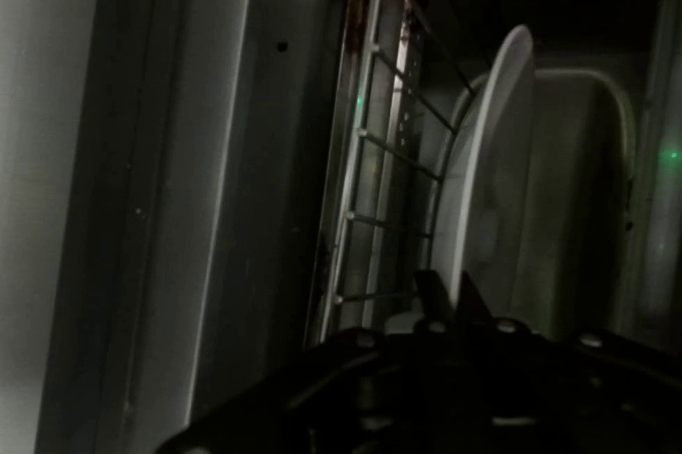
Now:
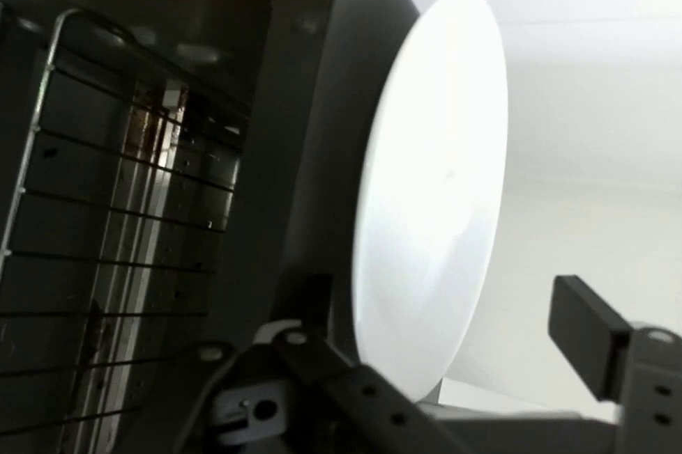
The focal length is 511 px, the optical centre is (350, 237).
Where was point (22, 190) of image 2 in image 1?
[375, 55]
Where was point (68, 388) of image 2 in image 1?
[302, 338]
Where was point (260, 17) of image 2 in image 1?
out of view
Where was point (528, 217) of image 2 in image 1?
hidden
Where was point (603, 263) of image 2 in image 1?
out of view
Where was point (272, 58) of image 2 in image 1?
out of view
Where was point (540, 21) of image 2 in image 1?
out of view
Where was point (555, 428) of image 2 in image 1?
on the gripper
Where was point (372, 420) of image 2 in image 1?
on the gripper
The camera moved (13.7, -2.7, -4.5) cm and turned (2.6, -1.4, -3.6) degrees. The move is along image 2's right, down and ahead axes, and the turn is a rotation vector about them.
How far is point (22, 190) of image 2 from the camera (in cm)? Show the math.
In image 1: (375, 55)
Lens distortion: small
Corrected for the turn = (375, 55) rotated by (-2.6, 1.4, 3.6) degrees = (398, 83)
Parallax in x = 398 - 22 = 376 px
Pixels from centre = 398 - 350 = 48 px
Depth = (focal length * move right - pixels from centre * move ahead) / parallax = (511 * 13.7 - 48 * (-4.5)) / 376 = (7000.7 - (-216)) / 376 = 7216.7 / 376 = 19.2 cm
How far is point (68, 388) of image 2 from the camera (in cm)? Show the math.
In image 1: (302, 338)
Lens distortion: small
Corrected for the turn = (302, 338) rotated by (-2.6, 1.4, 3.6) degrees = (307, 359)
Parallax in x = 307 - 68 = 239 px
Pixels from centre = 307 - 350 = -43 px
Depth = (focal length * move right - pixels from centre * move ahead) / parallax = (511 * 13.7 - (-43) * (-4.5)) / 239 = (7000.7 - 193.5) / 239 = 6807.2 / 239 = 28.5 cm
